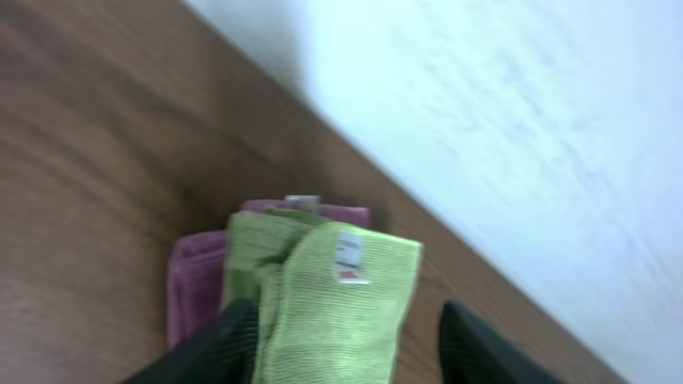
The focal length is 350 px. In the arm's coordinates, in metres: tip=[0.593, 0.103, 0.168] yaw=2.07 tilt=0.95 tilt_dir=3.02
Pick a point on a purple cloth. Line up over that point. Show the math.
Purple cloth: pixel (197, 254)
Going straight down, the gripper lands at: (184, 297)
Error right in the picture ≈ 0.006 m
Error up in the picture ≈ 0.026 m
Picture right, in the arm's axes = (cos(yaw), sin(yaw)) = (cos(2.07), sin(2.07)) = (-0.479, 0.878)
Picture up, in the arm's axes = (-sin(yaw), cos(yaw)) = (-0.878, -0.479)
Move = error right × picture right + error up × picture up = 0.006 × (-0.479, 0.878) + 0.026 × (-0.878, -0.479) = (-0.026, -0.007) m
Goal = tip + move = (0.593, 0.103) + (-0.026, -0.007) = (0.567, 0.096) m
Length of the move = √((-0.026)² + (-0.007)²) = 0.027 m
Lined up before moving (within 0.02 m)? 0.027 ≥ 0.02, so no
